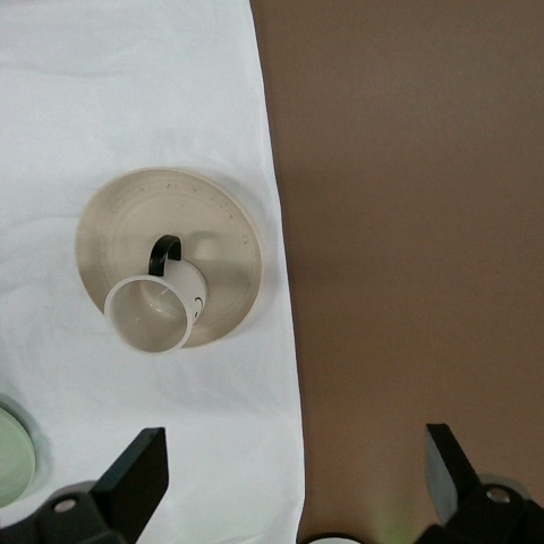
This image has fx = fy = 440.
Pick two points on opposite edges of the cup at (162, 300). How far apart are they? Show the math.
Actual size ~ 11.5 cm
Edge pixels: (123, 341), (194, 268)
Size in the image = sqrt((194 - 123)**2 + (341 - 268)**2) = 102 px
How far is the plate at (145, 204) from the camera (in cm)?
52.8
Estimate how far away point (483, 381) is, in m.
0.59
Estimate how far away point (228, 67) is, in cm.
47.9
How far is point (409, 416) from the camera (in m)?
0.61
